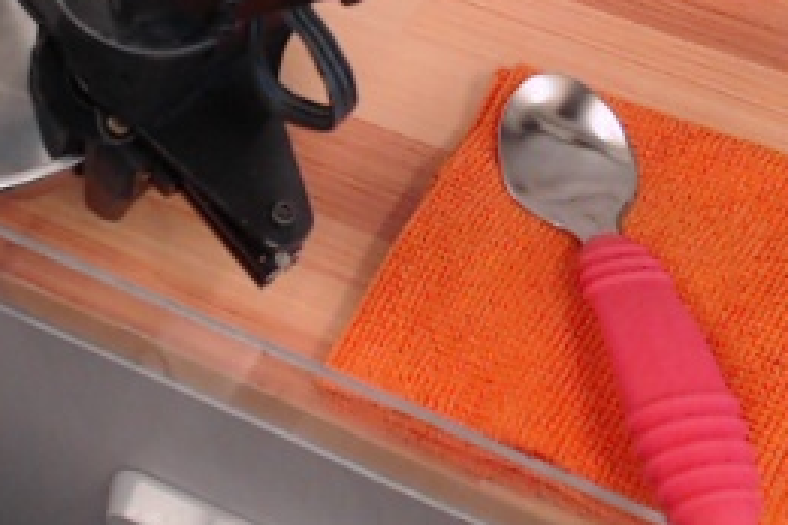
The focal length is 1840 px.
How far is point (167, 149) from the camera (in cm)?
36.7
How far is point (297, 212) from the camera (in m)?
0.37
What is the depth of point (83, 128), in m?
0.42
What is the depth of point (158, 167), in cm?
38.0
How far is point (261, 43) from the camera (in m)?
0.38
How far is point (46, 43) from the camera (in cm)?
38.6
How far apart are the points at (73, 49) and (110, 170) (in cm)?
3.2
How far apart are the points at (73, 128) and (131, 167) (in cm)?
3.7
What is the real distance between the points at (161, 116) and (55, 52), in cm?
3.2
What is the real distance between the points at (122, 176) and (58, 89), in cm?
2.3
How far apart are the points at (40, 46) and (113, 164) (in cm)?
2.9
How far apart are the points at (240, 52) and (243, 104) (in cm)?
1.1
